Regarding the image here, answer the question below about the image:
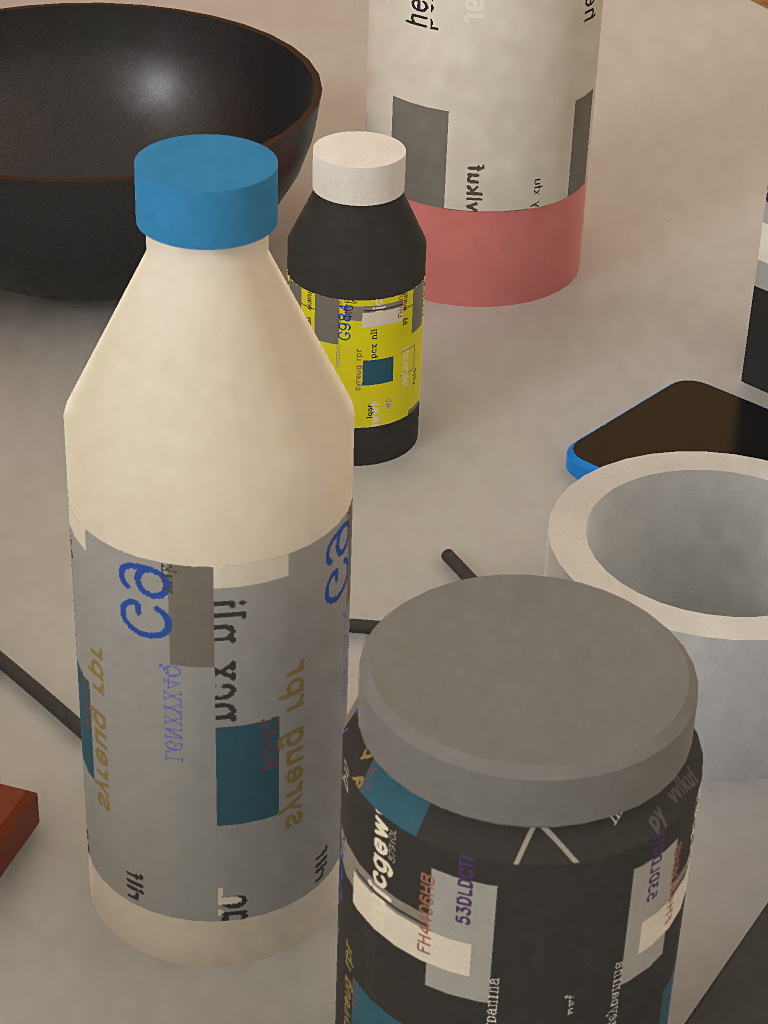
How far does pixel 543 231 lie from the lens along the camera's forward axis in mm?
824

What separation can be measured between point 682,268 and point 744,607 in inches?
9.48

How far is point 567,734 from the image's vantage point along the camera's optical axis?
404 millimetres

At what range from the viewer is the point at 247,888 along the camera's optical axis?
516 millimetres

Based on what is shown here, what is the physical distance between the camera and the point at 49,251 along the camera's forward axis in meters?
0.766

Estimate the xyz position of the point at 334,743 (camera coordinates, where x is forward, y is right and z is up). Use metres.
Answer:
(0.515, -0.012, -0.055)

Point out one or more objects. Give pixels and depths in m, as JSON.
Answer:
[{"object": "jar", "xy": [516, 809], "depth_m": 0.399}]

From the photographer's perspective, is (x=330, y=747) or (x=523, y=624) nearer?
(x=523, y=624)

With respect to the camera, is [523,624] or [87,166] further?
[87,166]

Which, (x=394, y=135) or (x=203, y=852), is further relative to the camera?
(x=394, y=135)

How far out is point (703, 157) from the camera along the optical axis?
964 millimetres

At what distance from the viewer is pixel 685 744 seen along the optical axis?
1.360ft

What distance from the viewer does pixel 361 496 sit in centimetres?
71.3

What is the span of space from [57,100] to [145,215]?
47.8 centimetres

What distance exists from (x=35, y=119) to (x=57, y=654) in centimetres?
34.0

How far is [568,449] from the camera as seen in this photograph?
2.394 ft

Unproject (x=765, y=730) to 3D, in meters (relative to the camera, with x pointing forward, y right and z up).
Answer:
(0.586, 0.104, -0.059)

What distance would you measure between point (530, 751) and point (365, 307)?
32.0 centimetres
